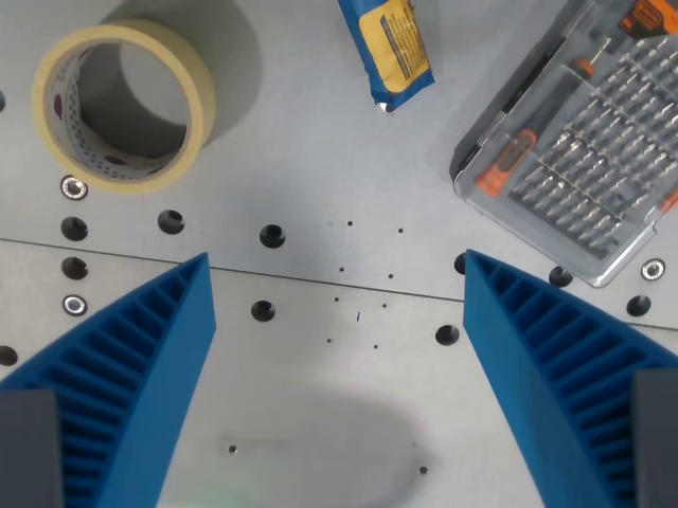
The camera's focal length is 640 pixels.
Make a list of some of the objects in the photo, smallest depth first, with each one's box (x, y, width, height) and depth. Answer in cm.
1. blue yellow snack wrapper: [339, 0, 95, 111]; 36.7 cm
2. beige masking tape roll: [33, 19, 182, 175]; 38.8 cm
3. screwdriver bit set case: [451, 0, 227, 287]; 41.0 cm

